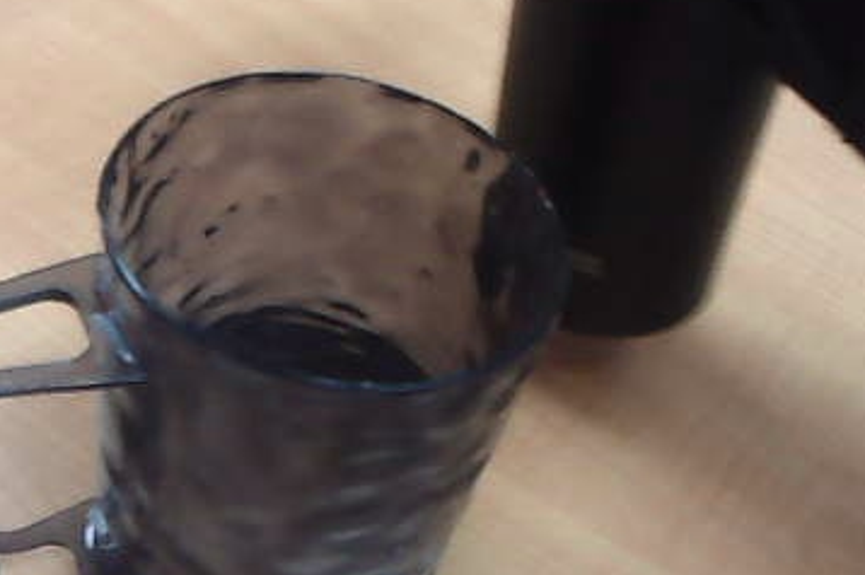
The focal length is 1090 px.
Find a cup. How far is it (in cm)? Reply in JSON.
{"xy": [317, 303], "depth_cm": 23.5}
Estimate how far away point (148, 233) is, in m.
0.19
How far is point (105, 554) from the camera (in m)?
0.21
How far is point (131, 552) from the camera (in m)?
0.20
